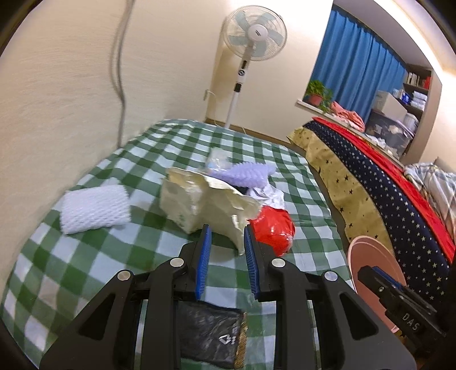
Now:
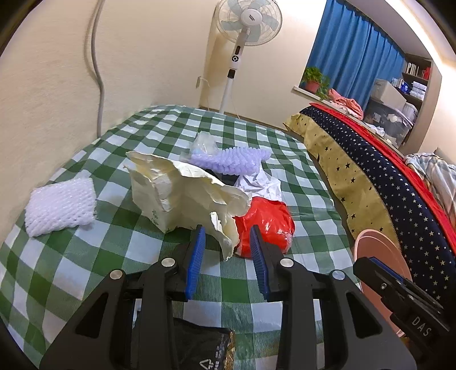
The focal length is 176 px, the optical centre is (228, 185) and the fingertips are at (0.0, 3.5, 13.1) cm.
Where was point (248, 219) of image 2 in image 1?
[257, 222]
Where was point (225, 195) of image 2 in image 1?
[242, 203]
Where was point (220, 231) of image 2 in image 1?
[239, 230]
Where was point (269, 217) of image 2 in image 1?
[274, 221]
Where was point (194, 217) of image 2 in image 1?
[213, 220]
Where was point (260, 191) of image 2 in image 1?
[266, 201]
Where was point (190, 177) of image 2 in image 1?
[217, 188]
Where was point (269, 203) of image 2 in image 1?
[274, 211]
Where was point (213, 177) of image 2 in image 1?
[234, 188]
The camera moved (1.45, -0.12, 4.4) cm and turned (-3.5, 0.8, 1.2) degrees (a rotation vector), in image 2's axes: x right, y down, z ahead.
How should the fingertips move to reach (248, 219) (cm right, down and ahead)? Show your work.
Match in image 1: (257, 222)
Lens distortion: small
Without the rotation = (257, 222) rotated by (3.5, -0.8, -1.2) degrees = (255, 210)
Shift in y = 210 - 219 = -9 px, too small to triangulate
Depth ≈ 18.1 cm
Right of the camera = (x - centre x) * depth / focal length = (248 - 228) * 18.1 / 176 = 2.1 cm
Down from the camera = (y - centre y) * depth / focal length = (219 - 185) * 18.1 / 176 = 3.5 cm
Offset = (right, down, depth) - fingertips = (2.1, 3.5, 18.1) - (0.0, 3.5, 13.1) = (2.1, 0.0, 5.0) cm
Between the fingers? no
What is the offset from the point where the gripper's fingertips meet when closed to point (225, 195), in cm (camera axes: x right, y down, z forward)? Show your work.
Match in image 1: (242, 203)
Lens distortion: small
Without the rotation = (242, 203) rotated by (3.5, -0.8, -1.2) degrees = (240, 192)
Shift in x = 240 - 225 = 15 px
Pixels from centre = 240 - 228 = 12 px
Depth = (focal length * move right - pixels from centre * move ahead) / shift = (176 * 1.45 - 12 * 4.4) / 15 = (255.2 - 52.8) / 15 = 202.4 / 15 = 13.5 cm
Right of the camera = (x - centre x) * depth / focal length = (225 - 228) * 13.5 / 176 = -0.2 cm
Down from the camera = (y - centre y) * depth / focal length = (195 - 185) * 13.5 / 176 = 0.8 cm
Offset = (right, down, depth) - fingertips = (-0.2, 0.8, 13.5) - (0.0, 3.5, 13.1) = (-0.2, -2.7, 0.4) cm
Between the fingers? no
